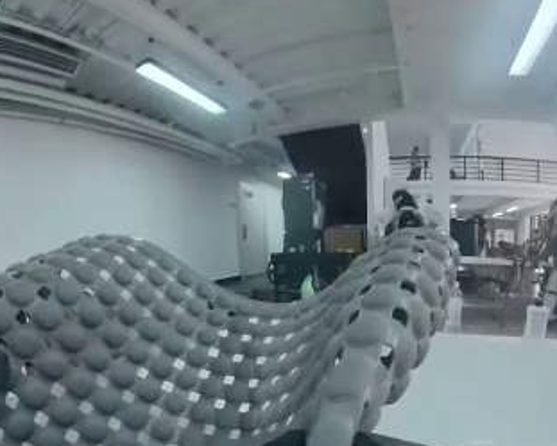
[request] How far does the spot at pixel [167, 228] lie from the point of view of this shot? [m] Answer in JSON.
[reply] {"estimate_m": 3.967}
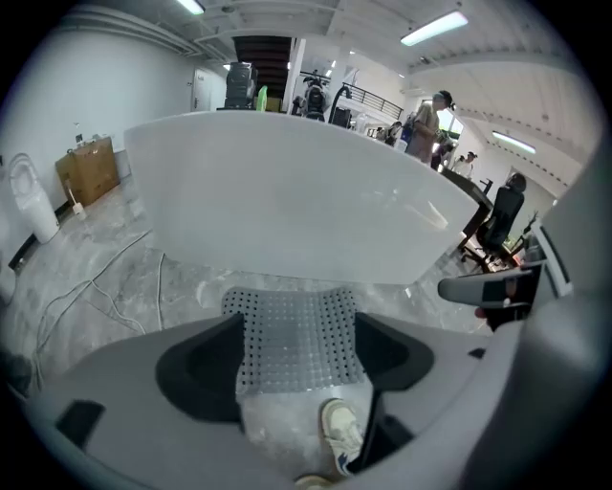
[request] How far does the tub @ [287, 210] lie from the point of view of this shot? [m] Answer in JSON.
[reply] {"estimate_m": 0.418}
